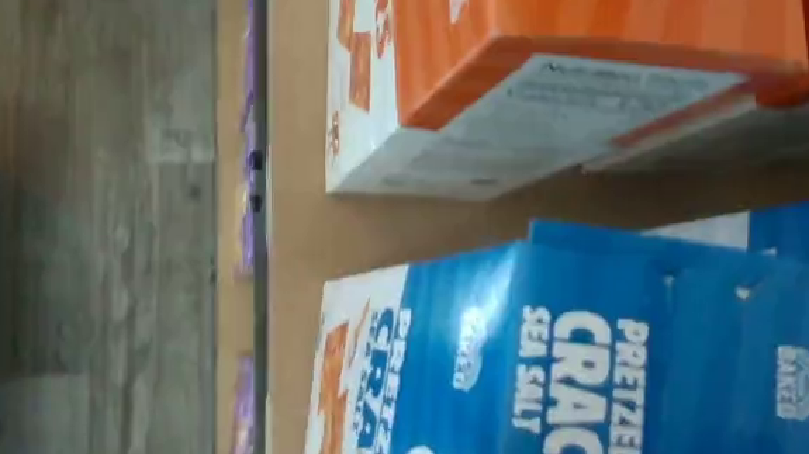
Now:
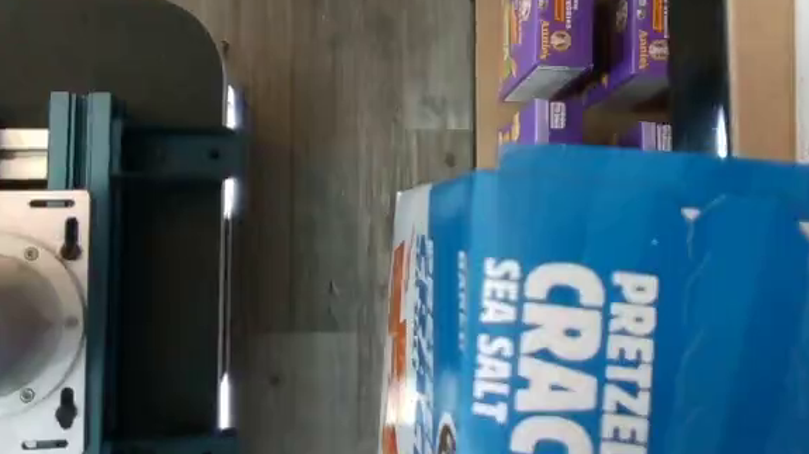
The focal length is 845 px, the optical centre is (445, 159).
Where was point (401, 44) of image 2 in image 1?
[142, 75]
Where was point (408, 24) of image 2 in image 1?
[149, 56]
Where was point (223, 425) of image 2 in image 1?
out of view
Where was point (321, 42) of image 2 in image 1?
[53, 73]
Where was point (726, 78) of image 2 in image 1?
[266, 68]
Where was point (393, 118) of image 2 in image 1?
[132, 151]
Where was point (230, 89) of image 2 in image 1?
out of view
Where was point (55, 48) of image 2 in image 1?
out of view
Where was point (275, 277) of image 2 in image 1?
out of view
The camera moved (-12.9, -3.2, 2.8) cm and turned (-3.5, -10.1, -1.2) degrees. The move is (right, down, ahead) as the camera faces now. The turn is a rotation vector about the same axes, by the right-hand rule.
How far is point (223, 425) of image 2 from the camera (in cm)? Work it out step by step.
Match in image 1: out of view, so can't triangulate
Estimated depth ≈ 68.7 cm
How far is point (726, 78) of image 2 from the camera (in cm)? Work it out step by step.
Match in image 1: (266, 68)
Lens distortion: small
With the camera's turn undone = (266, 68) rotated by (3.5, 10.1, 1.2) degrees = (419, 16)
Shift in x = 419 − 726 = -307 px
Pixels from centre = 419 − 445 = -26 px
Depth = (focal length × move right − pixels from centre × move ahead) ÷ shift = (845 × (-12.9) − (-26) × 2.8) ÷ (-307) = (-10900.5 − (-72.8)) ÷ (-307) = -10827.7 ÷ (-307) = 35.3 cm
